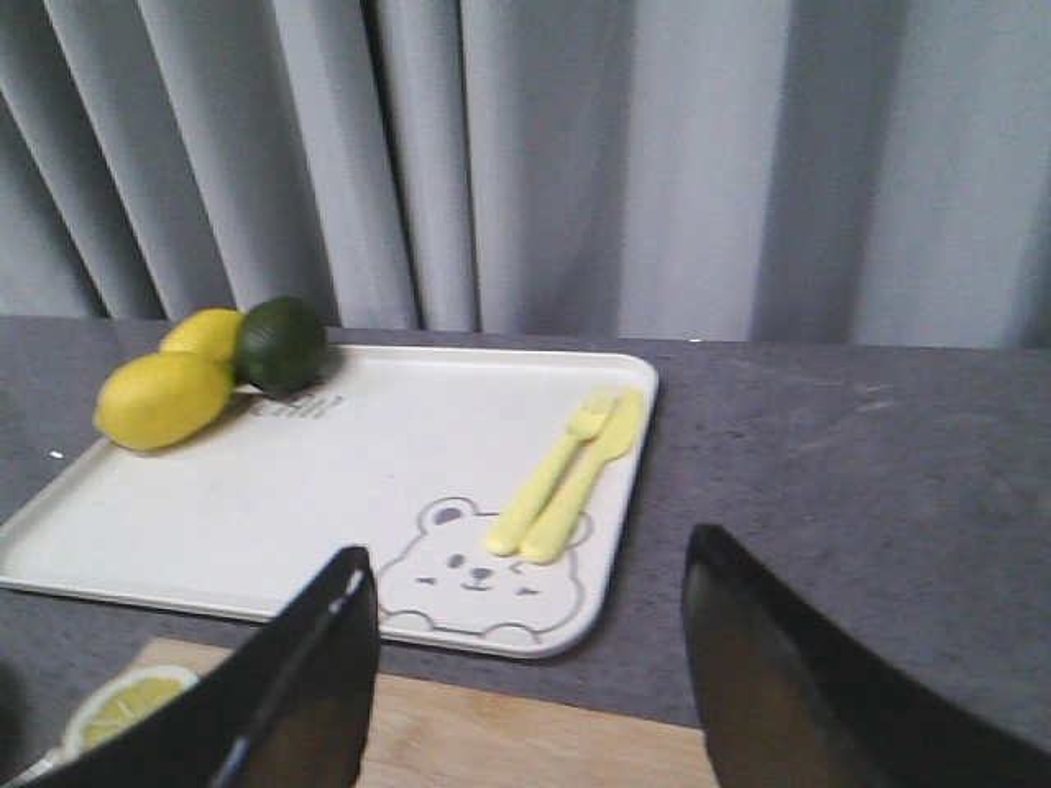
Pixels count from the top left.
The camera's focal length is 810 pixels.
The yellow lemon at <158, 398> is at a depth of 546 millimetres.
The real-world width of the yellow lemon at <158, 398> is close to 62 millimetres.
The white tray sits 534 millimetres from the camera.
